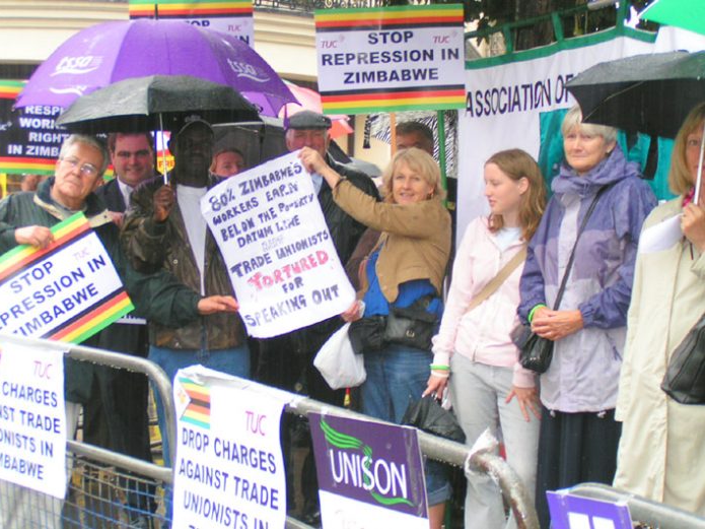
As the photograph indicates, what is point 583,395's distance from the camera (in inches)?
168

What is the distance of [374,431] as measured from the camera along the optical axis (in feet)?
9.20

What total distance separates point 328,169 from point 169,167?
4.20 meters

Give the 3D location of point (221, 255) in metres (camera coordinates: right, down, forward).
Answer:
(-0.67, -0.05, 5.48)

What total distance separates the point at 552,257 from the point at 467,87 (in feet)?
6.54

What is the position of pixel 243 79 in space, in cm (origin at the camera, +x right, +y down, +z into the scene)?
(-59, -100, 577)

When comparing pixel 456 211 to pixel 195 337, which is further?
pixel 456 211

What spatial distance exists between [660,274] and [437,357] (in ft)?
4.43

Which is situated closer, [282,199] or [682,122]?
[682,122]

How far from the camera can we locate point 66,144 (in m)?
5.43

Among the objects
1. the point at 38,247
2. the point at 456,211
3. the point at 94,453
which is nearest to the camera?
the point at 94,453

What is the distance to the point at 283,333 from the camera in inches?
209

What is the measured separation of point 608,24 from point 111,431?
3495 mm

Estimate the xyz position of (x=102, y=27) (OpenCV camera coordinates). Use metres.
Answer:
(-1.37, -1.30, 5.89)

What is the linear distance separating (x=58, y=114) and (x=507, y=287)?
12.9 ft

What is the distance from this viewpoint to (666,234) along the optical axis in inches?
143

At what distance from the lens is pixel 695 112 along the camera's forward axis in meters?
3.78

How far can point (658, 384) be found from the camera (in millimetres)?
3723

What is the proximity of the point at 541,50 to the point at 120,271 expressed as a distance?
2.46 m

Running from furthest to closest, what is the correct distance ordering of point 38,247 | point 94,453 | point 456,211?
point 456,211, point 38,247, point 94,453

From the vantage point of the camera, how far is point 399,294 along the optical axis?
16.7ft

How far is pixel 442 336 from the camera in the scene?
16.1 ft

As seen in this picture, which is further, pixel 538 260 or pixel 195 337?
pixel 195 337
